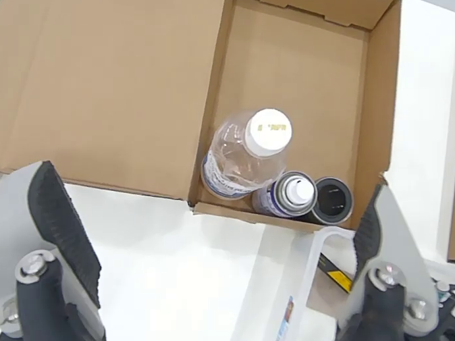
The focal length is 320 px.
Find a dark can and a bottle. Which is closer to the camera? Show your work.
Dark can: pixel (331, 201), depth ~ 33.7 cm
Bottle: pixel (251, 153), depth ~ 22.8 cm
Depths: 22.8 < 33.7
Closer to the camera: bottle
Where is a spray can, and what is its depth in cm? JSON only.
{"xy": [288, 193], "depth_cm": 29.7}
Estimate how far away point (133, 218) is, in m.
0.370
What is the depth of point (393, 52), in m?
0.397
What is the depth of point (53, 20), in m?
0.362
